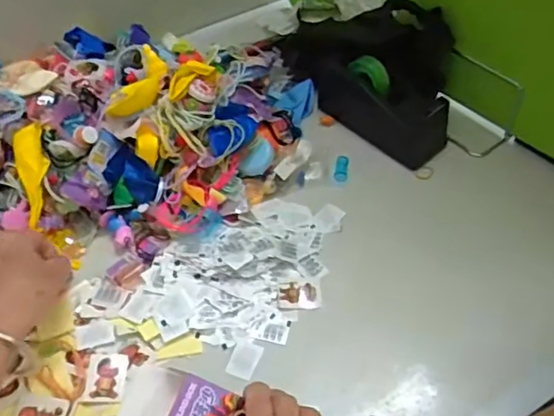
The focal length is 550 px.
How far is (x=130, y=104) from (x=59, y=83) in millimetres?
101

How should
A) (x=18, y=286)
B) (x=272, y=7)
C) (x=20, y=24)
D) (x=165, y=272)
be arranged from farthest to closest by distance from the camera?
(x=272, y=7) → (x=20, y=24) → (x=165, y=272) → (x=18, y=286)

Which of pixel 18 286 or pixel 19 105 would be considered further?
pixel 19 105

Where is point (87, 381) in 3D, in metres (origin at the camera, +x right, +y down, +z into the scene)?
(-0.158, 0.145, 0.461)

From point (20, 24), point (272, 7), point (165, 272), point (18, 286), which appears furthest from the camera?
point (272, 7)

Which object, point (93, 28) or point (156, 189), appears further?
point (93, 28)

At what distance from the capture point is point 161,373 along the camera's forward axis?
1.315 ft

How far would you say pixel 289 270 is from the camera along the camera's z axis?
523 millimetres

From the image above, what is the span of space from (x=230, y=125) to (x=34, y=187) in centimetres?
19.7

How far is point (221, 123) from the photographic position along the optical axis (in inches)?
22.02

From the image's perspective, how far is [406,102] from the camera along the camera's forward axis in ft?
1.939

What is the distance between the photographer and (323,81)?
0.641 meters

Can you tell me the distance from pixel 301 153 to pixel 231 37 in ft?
0.848

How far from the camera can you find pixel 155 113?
0.542m

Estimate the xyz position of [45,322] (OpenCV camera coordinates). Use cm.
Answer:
(-20.4, 10.1, 48.7)

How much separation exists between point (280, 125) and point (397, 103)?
0.425 feet

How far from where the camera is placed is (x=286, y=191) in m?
0.589

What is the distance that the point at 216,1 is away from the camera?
80.9 centimetres

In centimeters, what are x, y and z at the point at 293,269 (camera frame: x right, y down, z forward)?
(1.5, 5.9, 52.4)

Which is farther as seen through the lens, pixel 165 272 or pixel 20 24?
pixel 20 24

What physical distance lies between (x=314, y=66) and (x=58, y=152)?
0.301 m

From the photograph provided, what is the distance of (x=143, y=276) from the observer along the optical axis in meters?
0.516

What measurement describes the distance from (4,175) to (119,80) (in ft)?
0.512
